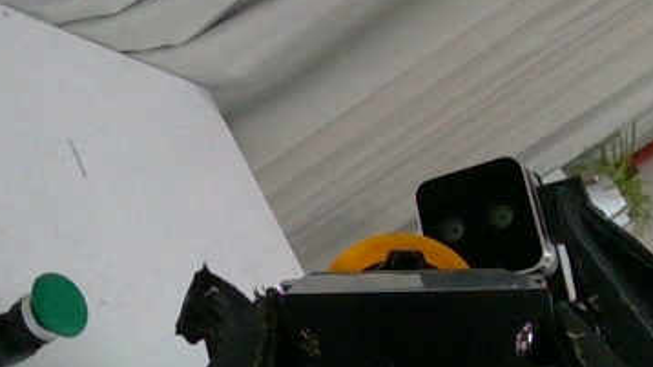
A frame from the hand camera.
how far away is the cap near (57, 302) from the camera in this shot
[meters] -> Around 0.396 meters.
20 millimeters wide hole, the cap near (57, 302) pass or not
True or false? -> False.
